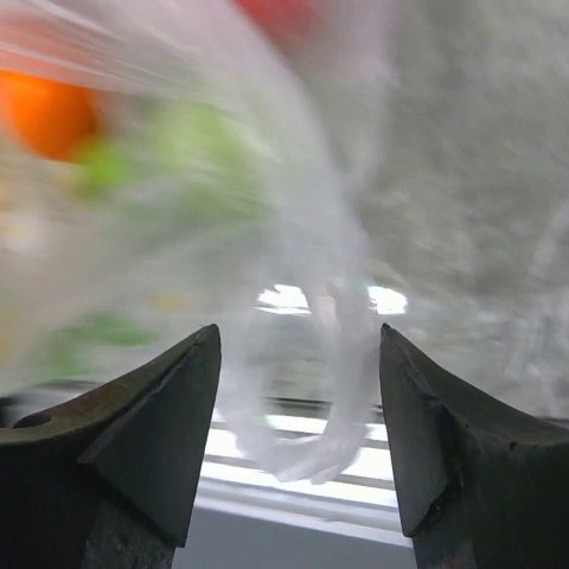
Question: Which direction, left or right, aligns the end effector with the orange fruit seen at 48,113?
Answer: left

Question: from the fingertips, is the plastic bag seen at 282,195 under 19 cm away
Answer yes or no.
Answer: yes

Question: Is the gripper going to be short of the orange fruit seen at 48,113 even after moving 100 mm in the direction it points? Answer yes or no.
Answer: yes

